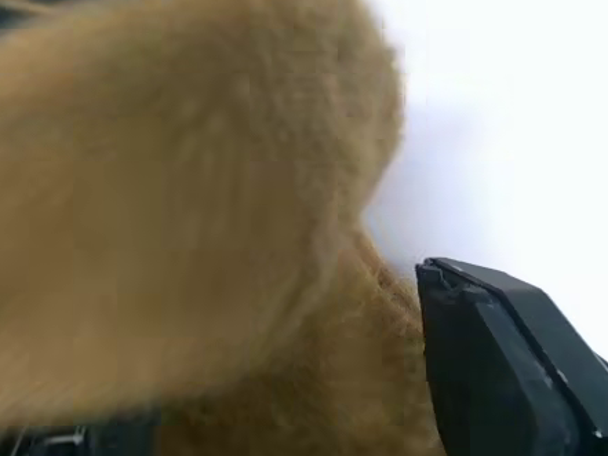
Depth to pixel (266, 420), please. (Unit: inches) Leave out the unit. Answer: 3.6
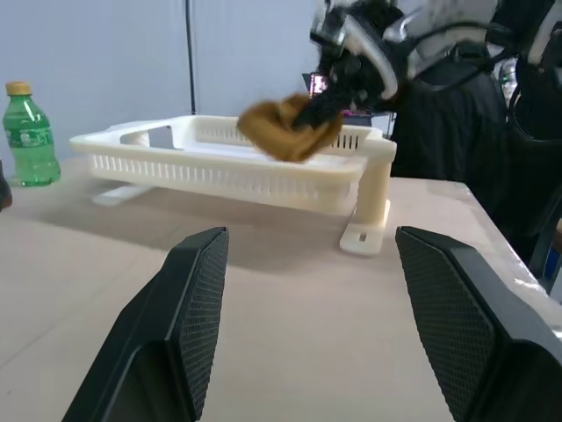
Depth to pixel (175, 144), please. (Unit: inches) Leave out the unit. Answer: 23.6
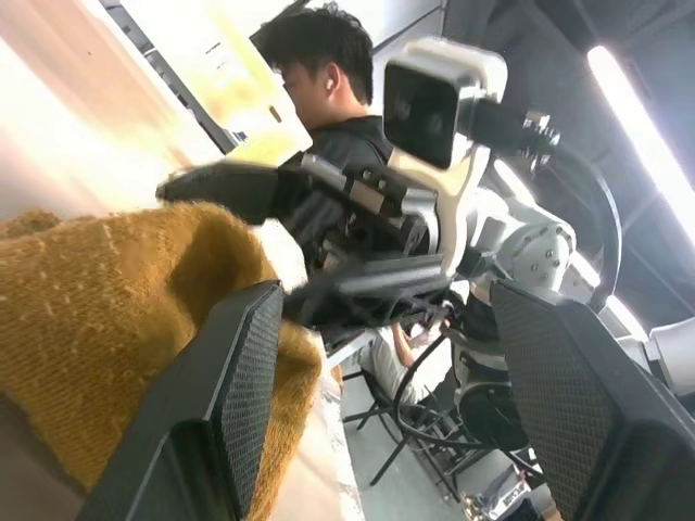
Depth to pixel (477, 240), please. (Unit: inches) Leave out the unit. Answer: 9.4
